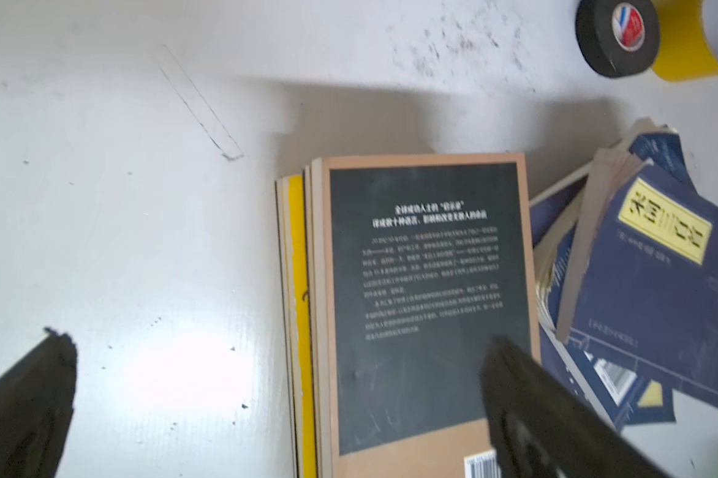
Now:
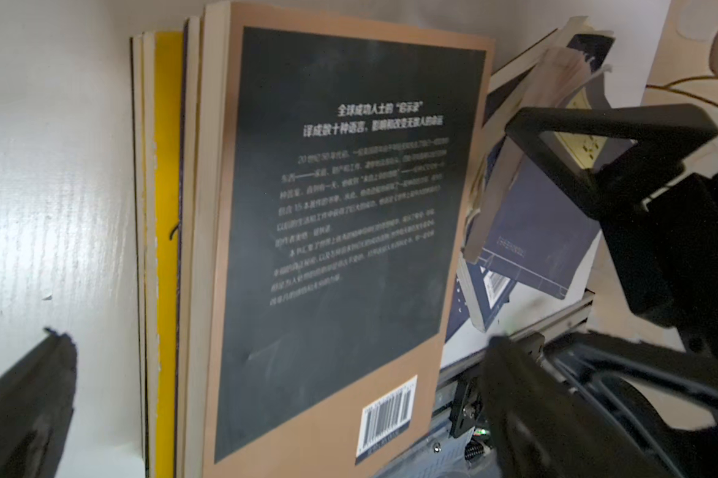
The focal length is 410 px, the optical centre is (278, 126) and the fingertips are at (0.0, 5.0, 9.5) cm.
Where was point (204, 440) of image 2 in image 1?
[331, 432]
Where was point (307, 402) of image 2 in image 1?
[411, 430]
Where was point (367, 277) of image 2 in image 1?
[444, 335]
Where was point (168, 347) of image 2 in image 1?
[304, 382]
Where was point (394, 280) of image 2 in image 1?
[470, 342]
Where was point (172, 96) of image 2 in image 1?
[299, 210]
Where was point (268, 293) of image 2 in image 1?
[363, 330]
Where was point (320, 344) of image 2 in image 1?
[413, 383]
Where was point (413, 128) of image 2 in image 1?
[460, 221]
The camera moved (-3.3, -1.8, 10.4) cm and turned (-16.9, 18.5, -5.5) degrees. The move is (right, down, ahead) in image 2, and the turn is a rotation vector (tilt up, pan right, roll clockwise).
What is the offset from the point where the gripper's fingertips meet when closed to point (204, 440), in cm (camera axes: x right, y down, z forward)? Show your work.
Same point in image 1: (331, 432)
Lens distortion: small
Without the rotation = (331, 432) rotated by (16.9, -18.5, 5.5) degrees = (178, 275)
Parallax in y = 275 - 440 = -165 px
Pixels from centre = 275 - 126 = 149 px
Depth = (focal length × move down - pixels from centre × move ahead) / parallax = (410 × (-1.8) - 149 × 10.4) / (-165) = (-738 - 1549.6) / (-165) = -2287.6 / (-165) = 13.9 cm
Right of the camera ≈ -2.5 cm
Down from the camera ≈ 10.0 cm
From the fingertips = (right, down, depth) - fingertips = (-2.5, 10.0, 13.9) - (0.0, 5.0, 9.5) = (-2.5, 5.0, 4.4) cm
Is that point where the fingertips would close? no
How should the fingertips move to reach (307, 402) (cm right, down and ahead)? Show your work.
Same point in image 1: (411, 430)
Lens distortion: small
Without the rotation = (411, 430) rotated by (16.9, -18.5, 5.5) degrees = (246, 268)
Parallax in y = 268 - 402 = -134 px
Pixels from centre = 268 - 126 = 142 px
Depth = (focal length × move down - pixels from centre × move ahead) / parallax = (410 × (-1.8) - 142 × 10.4) / (-134) = (-738 - 1476.8) / (-134) = -2214.8 / (-134) = 16.5 cm
Right of the camera ≈ 1.2 cm
Down from the camera ≈ 10.4 cm
From the fingertips = (right, down, depth) - fingertips = (1.2, 10.4, 16.5) - (0.0, 5.0, 9.5) = (1.2, 5.4, 7.0) cm
Is that point where the fingertips would close? no
